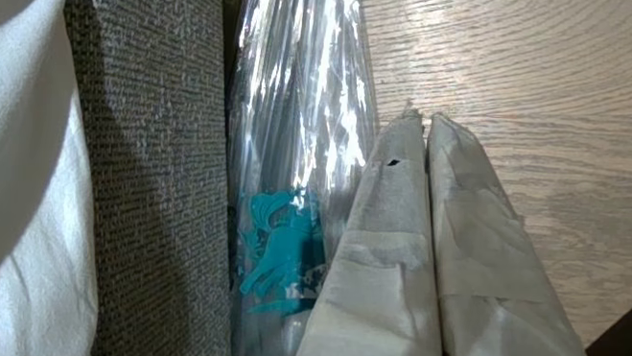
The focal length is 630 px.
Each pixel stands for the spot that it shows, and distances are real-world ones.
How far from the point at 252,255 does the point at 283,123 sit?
4.20 inches

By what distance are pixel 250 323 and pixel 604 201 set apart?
0.32 m

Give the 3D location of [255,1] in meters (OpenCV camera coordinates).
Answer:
(-0.050, -0.148, 0.528)

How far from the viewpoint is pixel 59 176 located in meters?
0.24

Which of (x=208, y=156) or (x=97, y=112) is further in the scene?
(x=208, y=156)

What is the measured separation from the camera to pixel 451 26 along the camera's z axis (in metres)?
0.55

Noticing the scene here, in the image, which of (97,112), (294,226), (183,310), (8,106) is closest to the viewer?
(8,106)

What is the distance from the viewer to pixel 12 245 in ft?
0.70

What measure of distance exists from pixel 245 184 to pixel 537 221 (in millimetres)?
262

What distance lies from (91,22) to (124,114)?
0.143 ft

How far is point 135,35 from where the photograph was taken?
30.3 cm

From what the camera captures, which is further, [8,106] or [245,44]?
[245,44]

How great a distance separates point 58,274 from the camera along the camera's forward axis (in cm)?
23.2

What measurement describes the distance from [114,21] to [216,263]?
190mm

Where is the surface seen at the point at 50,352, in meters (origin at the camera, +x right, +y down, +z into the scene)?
(-0.091, 0.060, 0.224)

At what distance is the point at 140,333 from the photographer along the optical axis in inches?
12.14

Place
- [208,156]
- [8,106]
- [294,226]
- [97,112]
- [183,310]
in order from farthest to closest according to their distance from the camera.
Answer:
[294,226] → [208,156] → [183,310] → [97,112] → [8,106]

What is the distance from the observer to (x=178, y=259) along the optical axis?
354mm

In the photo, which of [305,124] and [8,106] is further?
[305,124]

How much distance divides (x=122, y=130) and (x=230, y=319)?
0.24 metres

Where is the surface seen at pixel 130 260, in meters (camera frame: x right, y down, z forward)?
(-0.086, 0.039, 0.300)

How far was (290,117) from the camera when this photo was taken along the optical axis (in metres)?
0.50

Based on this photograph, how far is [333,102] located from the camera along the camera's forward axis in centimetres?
51.7
